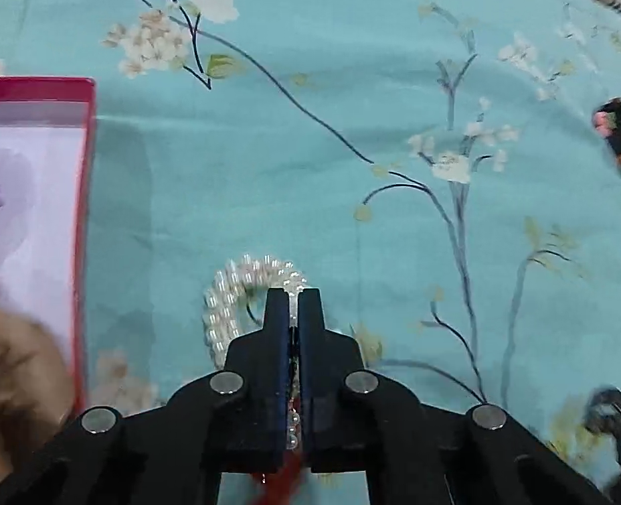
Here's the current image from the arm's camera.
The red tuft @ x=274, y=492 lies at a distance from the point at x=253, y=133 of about one hundred sixty millimetres.
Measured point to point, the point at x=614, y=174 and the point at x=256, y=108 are two hundred seventy-two millimetres apart.
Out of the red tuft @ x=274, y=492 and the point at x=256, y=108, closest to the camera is the red tuft @ x=274, y=492.
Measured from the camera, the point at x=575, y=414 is one hundred seventy-nine millimetres away.
